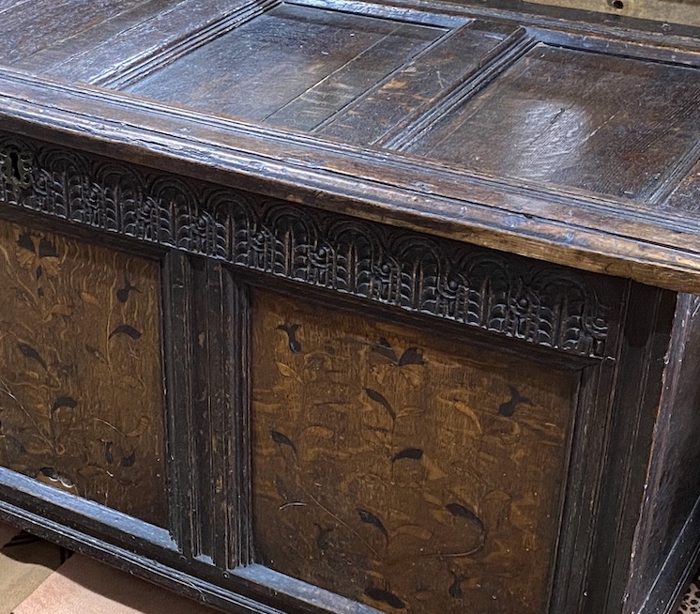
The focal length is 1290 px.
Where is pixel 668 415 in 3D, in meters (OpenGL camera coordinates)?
(0.32, -0.11, -1.36)

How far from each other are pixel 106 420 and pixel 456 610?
506 mm

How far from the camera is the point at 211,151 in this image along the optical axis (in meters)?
1.36

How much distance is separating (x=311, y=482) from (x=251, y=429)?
95 millimetres

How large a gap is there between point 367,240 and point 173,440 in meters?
0.42

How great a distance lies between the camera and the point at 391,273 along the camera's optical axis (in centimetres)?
134

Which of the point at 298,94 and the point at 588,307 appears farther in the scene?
the point at 298,94

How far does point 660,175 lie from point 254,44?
585 millimetres

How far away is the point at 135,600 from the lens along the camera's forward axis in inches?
72.4

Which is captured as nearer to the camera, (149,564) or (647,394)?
(647,394)

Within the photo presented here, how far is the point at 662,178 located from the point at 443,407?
32 centimetres

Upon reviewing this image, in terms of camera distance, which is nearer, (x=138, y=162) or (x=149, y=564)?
(x=138, y=162)

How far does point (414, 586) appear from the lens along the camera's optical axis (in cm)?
152

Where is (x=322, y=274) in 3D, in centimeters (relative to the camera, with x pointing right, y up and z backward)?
(-3, 3, -138)

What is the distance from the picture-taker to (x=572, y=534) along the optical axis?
1.39 metres

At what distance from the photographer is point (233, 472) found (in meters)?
1.56

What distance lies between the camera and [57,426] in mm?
1699

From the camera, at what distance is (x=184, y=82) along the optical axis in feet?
5.04

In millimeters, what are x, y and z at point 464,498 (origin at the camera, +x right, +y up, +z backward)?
(125, -211, -1438)

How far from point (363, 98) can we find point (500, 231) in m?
0.35

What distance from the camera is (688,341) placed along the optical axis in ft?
4.50
